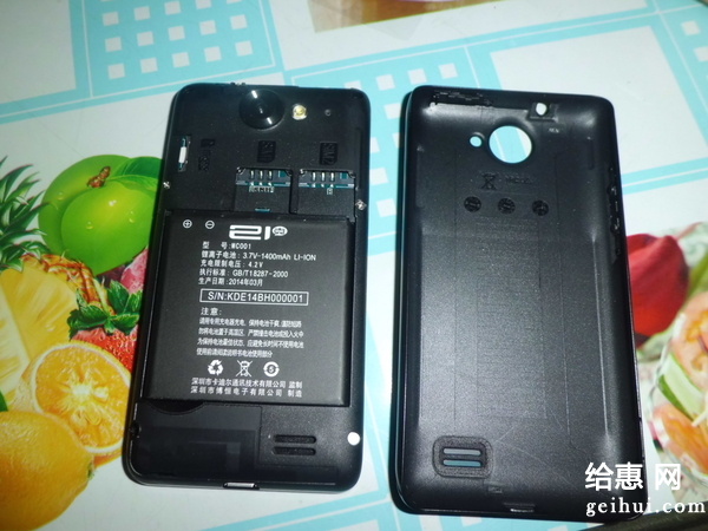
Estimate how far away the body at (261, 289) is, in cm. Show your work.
Edge pixels: (259, 86), (240, 489)
Actual span ≈ 11.2 cm
Span in the image = sqrt((259 - 240)^2 + (489 - 86)^2) = 403 px
Focal length ≈ 530 px
Distance from the camera = focal length * actual span / span in the image = 530 * 11.2 / 403 = 14.7 cm
